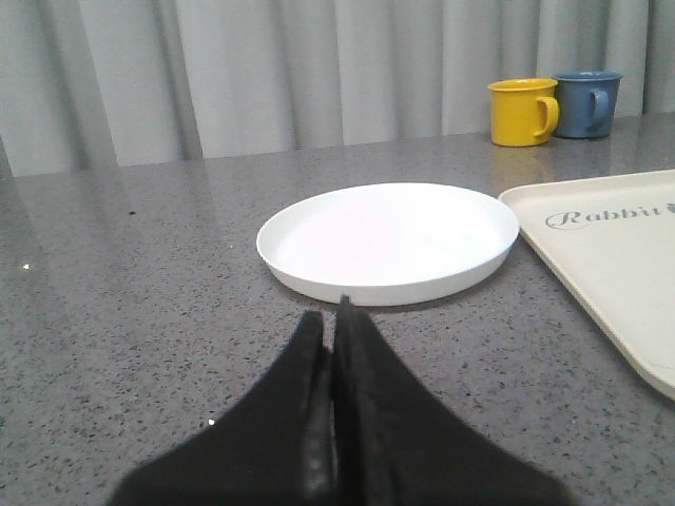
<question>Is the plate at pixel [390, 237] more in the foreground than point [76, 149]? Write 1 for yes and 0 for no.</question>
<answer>1</answer>
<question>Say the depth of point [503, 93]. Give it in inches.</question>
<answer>23.5in</answer>
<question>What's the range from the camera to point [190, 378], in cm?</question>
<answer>26.2cm</answer>
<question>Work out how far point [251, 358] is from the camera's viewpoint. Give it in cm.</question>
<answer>27.2cm</answer>
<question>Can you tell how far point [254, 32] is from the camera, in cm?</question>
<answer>64.7cm</answer>
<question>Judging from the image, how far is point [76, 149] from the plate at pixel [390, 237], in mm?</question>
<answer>525mm</answer>
